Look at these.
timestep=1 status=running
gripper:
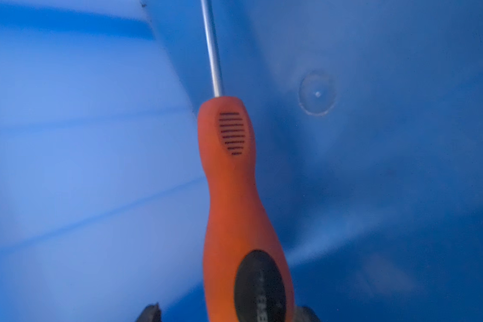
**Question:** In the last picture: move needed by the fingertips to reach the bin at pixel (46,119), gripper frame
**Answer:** 7 cm left, 5 cm up, 5 cm forward

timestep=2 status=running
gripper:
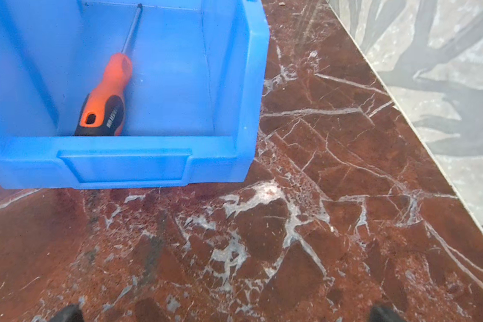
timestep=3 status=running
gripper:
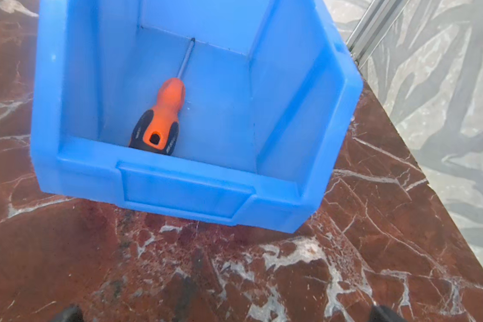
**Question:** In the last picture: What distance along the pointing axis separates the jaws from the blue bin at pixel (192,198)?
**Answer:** ~7 cm

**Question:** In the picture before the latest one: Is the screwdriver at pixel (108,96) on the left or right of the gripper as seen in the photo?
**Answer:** left

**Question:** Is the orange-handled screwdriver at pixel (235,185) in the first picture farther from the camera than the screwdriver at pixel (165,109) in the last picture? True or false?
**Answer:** false

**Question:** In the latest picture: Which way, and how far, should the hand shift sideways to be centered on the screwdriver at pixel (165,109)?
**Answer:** 4 cm left

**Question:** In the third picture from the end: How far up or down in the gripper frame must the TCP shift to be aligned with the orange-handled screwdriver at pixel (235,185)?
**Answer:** 4 cm up

